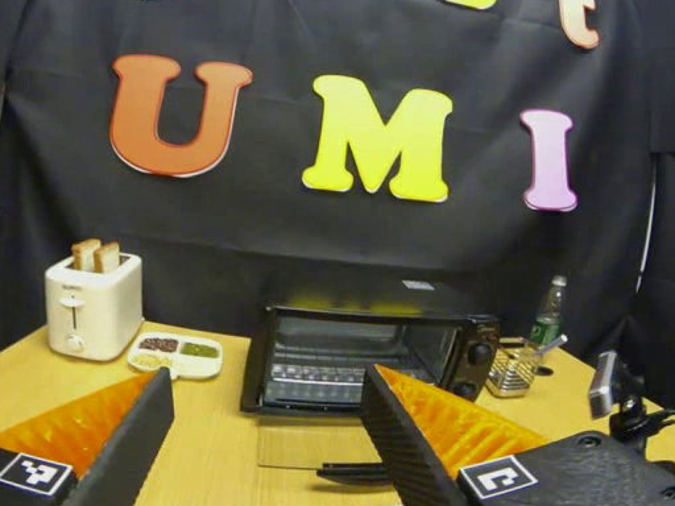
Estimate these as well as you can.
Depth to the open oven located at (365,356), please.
Estimated at 0.65 m.
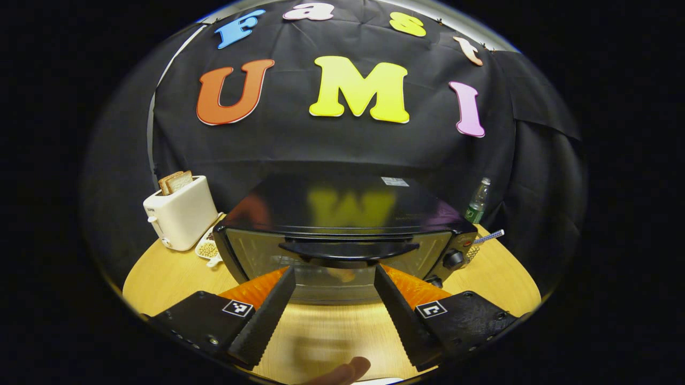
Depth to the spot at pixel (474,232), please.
Estimated at 0.15 m.
